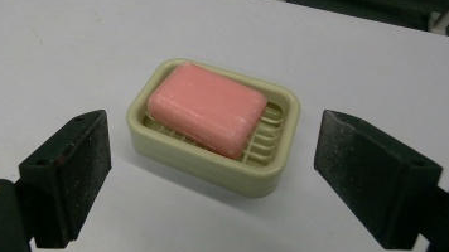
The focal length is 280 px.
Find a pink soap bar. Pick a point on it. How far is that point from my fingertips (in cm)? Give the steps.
Where the fingertips would meet: pixel (211, 131), depth ≈ 11.2 cm
Pink soap bar: pixel (204, 106), depth ≈ 19.5 cm
Forward = object depth − fingertip depth = 19.5 − 11.2 = 8.3 cm
Right of the fingertips ≈ 0.2 cm
Down from the fingertips ≈ -1.3 cm
Distance = √(forward² + right² + down²) = √(8.3² + 0.2² + (-1.3)²) = 8.4 cm
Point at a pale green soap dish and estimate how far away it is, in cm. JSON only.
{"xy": [246, 175], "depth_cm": 18.1}
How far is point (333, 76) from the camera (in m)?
0.270
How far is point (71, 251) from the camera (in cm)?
18.3
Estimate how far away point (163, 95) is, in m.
0.202
